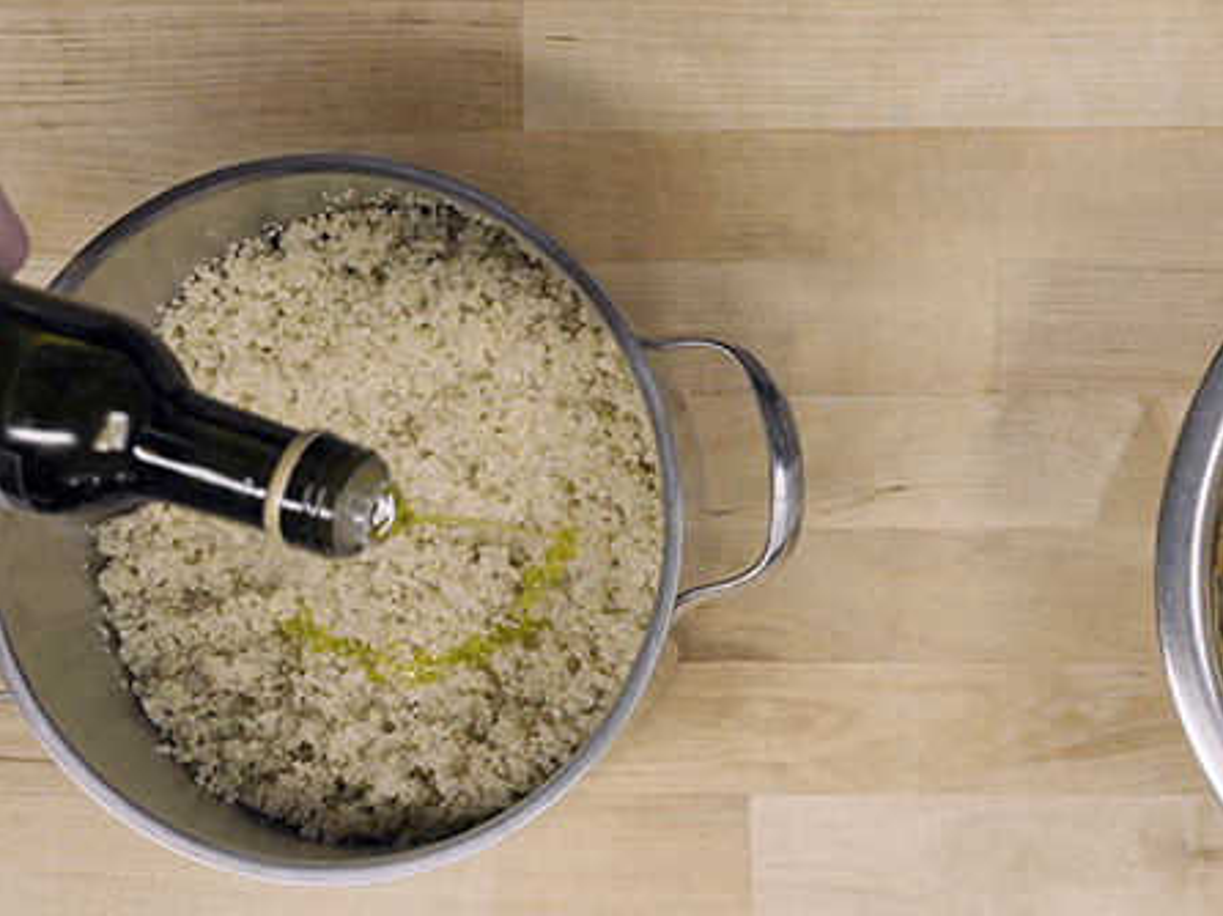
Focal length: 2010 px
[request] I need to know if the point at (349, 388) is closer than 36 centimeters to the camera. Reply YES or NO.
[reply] NO
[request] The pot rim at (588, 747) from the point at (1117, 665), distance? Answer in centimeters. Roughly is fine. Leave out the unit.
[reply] 22
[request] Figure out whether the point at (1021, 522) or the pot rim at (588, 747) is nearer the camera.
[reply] pot rim at (588, 747)
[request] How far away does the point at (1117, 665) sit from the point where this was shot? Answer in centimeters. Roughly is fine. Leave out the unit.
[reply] 75
